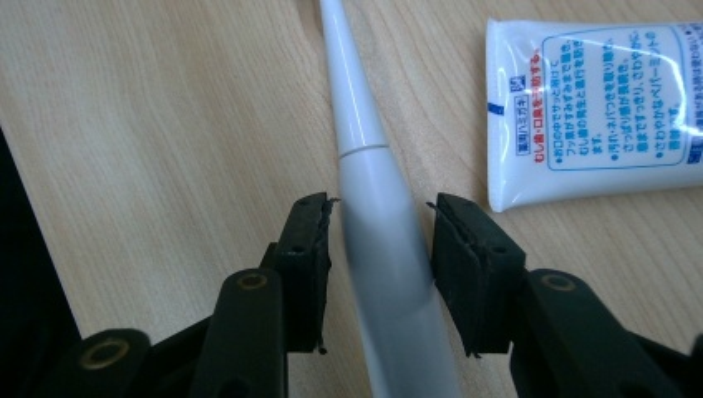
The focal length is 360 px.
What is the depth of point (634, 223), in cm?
11.6
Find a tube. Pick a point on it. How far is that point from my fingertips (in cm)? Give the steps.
Where the fingertips would meet: at (379, 226), depth: about 11.2 cm
Tube: at (596, 85), depth: about 10.3 cm
Ahead = object depth - fingertip depth = 10.3 - 11.2 = -0.9 cm
Right of the fingertips: about 6.2 cm
Down from the fingertips: about -4.1 cm
Straight-line distance = sqrt(ahead^2 + right^2 + down^2) = sqrt((-0.9)^2 + 6.2^2 + (-4.1)^2) = 7.5 cm
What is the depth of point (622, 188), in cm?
10.3
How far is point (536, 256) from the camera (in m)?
0.117
